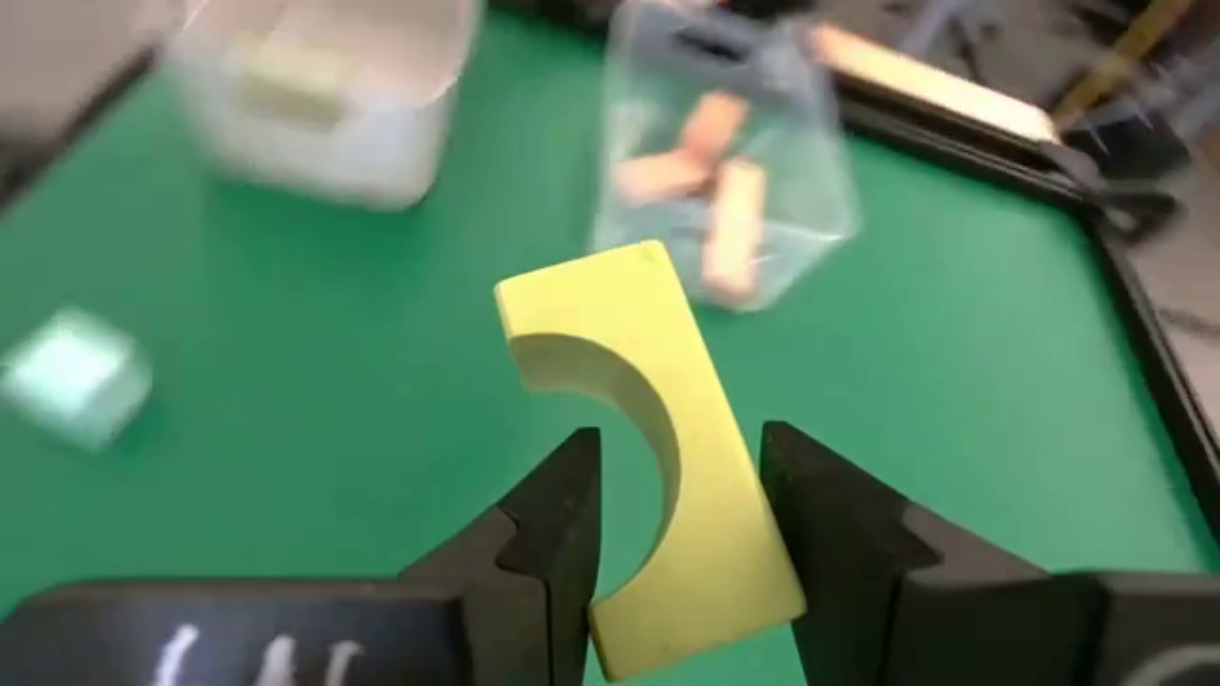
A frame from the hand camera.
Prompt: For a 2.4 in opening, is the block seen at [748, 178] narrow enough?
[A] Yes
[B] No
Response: A

